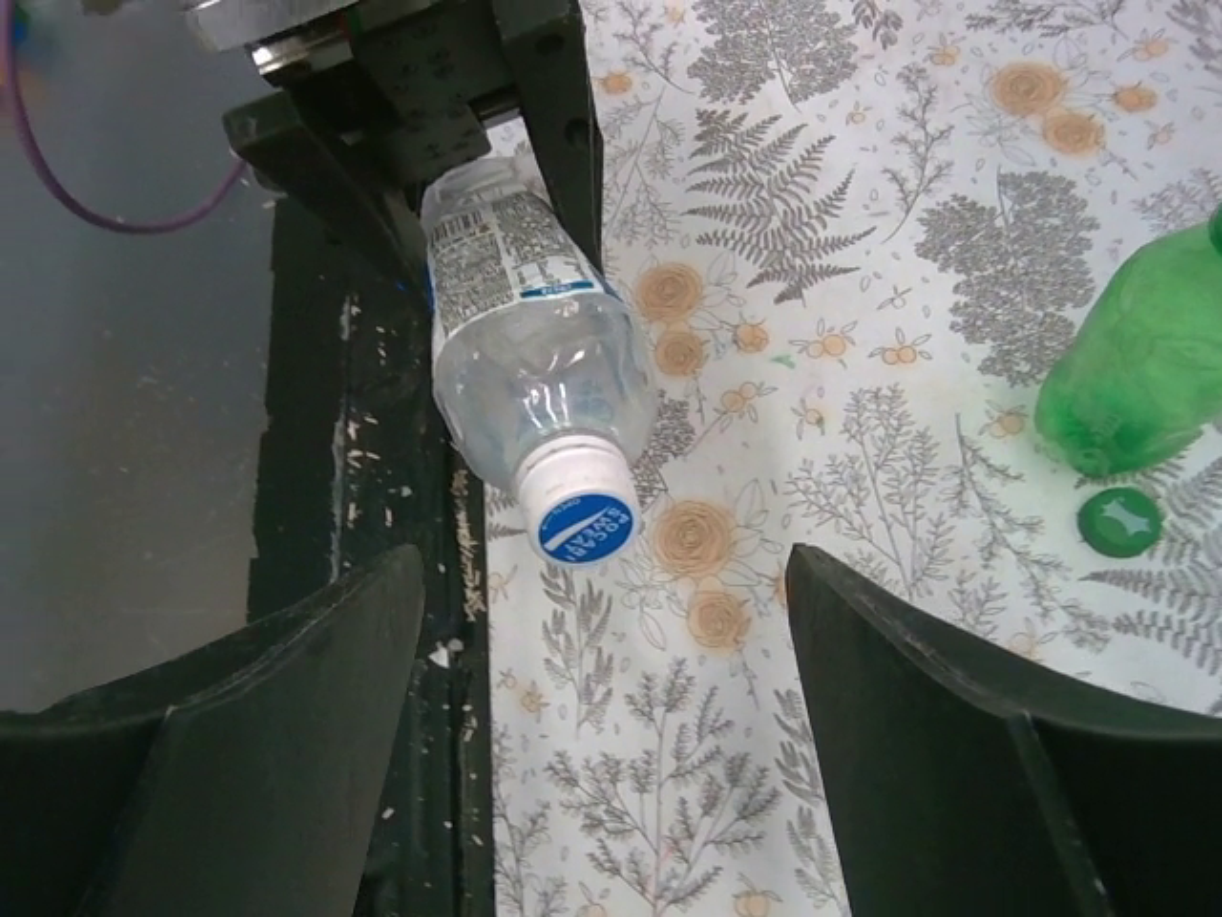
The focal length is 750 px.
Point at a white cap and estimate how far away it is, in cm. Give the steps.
Pixel: (575, 488)
Opposite edges: (559, 438), (598, 560)
Apparent span = √((598 - 559)² + (560 - 438)²) = 128 px
True span ≈ 3.3 cm
Depth = focal length × true span / apparent span = 750 × 3.3 / 128 = 19.3 cm
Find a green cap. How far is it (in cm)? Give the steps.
Pixel: (1117, 520)
Opposite edges: (1086, 539), (1156, 504)
Apparent span = √((1156 - 1086)² + (539 - 504)²) = 78 px
True span ≈ 3.2 cm
Depth = focal length × true span / apparent span = 750 × 3.2 / 78 = 30.8 cm
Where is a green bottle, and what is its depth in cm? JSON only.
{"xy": [1127, 400], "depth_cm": 27.6}
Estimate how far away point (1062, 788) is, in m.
0.059
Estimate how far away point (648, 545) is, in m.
0.378
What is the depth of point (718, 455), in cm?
38.8
